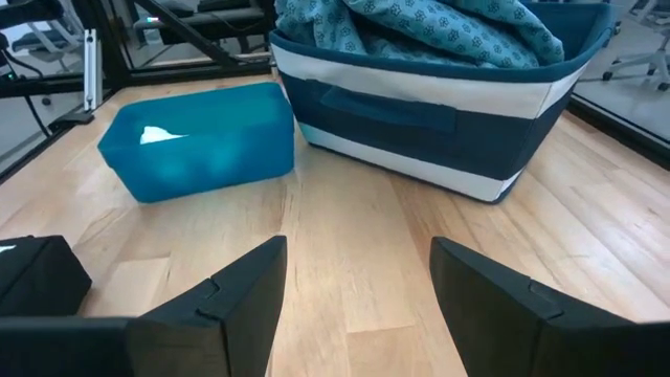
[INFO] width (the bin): 18 centimetres
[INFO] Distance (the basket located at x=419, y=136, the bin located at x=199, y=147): 21 centimetres
